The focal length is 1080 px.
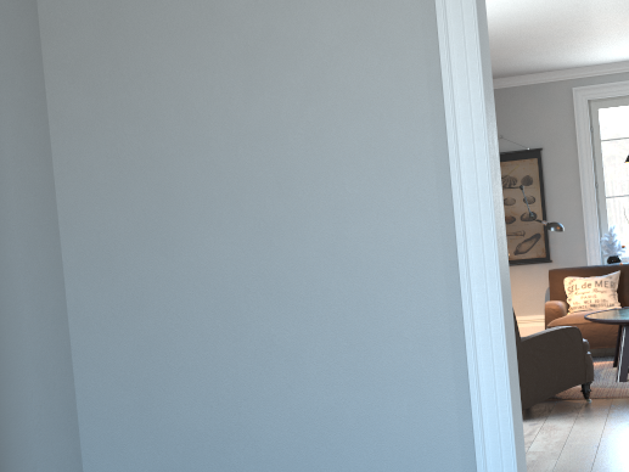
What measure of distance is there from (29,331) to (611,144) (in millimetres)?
7790

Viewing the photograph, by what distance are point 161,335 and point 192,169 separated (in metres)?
0.63

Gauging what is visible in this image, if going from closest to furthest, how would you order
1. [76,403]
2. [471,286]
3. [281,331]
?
[471,286], [281,331], [76,403]

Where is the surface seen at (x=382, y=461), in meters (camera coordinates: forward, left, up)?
(3.76, -0.24, -0.79)

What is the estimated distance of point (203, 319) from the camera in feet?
13.0

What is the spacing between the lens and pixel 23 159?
3.97 metres

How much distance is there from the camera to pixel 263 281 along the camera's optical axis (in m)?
3.89

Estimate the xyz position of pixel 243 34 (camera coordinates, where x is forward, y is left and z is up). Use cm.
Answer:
(390, 25, 72)

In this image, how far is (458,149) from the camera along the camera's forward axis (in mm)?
3628

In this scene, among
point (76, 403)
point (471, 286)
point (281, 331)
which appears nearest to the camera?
point (471, 286)

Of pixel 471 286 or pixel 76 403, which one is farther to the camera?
pixel 76 403

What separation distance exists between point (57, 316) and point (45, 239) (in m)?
0.30

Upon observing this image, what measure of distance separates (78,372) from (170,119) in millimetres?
1028

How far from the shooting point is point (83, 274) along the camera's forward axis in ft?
13.5

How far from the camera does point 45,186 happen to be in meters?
4.09

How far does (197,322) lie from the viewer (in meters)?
3.97

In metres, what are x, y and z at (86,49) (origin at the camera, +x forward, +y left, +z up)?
(4.09, 0.85, 0.70)

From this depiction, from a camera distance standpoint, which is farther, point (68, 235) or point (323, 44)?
point (68, 235)

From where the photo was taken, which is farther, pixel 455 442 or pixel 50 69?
pixel 50 69

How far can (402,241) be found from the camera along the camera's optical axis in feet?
12.2

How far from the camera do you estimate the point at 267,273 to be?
153 inches

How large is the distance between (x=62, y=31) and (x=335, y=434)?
182 centimetres

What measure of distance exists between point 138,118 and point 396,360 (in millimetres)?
1310
